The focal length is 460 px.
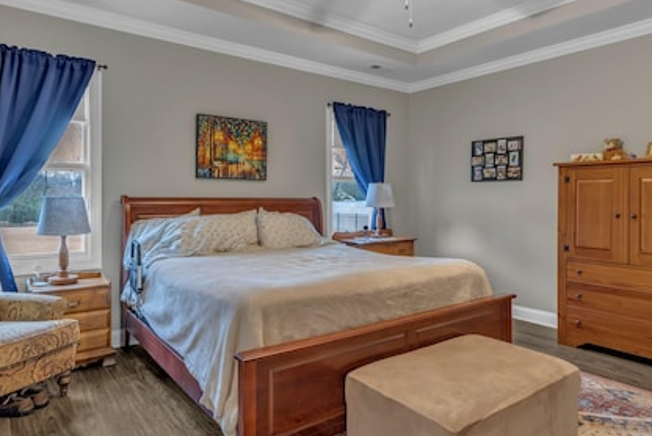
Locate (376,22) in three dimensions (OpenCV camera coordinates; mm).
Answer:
(485, -1887, 4387)

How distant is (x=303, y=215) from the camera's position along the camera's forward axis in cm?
487

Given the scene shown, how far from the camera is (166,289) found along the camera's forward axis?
2781mm

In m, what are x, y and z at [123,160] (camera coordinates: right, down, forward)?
(-1.71, -0.49, 3.78)

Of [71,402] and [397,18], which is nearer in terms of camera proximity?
[71,402]

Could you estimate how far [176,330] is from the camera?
101 inches

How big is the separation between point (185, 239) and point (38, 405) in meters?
1.36

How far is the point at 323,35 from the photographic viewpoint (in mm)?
4270

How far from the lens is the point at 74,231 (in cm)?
316

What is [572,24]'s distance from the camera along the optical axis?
3906 mm

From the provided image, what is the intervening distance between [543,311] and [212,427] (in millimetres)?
3494

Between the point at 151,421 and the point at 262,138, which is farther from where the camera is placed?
the point at 262,138

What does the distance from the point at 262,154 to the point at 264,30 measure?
46.9 inches

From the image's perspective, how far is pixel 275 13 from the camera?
12.8 feet

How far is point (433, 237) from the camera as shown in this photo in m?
5.73

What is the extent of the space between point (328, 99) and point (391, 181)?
1.34m

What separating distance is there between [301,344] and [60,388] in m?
1.77

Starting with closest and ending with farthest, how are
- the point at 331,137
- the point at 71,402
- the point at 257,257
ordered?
the point at 71,402 → the point at 257,257 → the point at 331,137

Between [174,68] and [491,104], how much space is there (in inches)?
130

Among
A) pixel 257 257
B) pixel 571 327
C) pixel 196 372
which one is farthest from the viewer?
pixel 571 327

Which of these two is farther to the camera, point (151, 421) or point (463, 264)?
point (463, 264)

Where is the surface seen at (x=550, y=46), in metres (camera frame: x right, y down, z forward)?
(2.14, -1.65, 4.42)

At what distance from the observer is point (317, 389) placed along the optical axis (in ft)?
7.25
